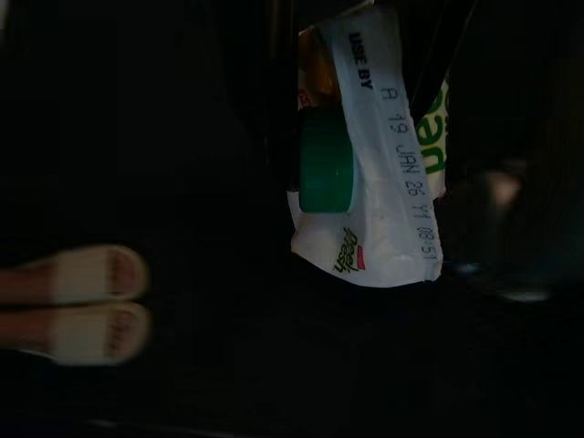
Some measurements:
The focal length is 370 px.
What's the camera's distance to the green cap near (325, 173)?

0.082 meters

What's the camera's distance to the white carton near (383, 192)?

0.084 meters

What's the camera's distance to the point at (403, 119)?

0.072 meters

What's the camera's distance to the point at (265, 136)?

0.079 meters

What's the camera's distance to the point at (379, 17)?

0.068 meters

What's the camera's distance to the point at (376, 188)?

0.084 meters

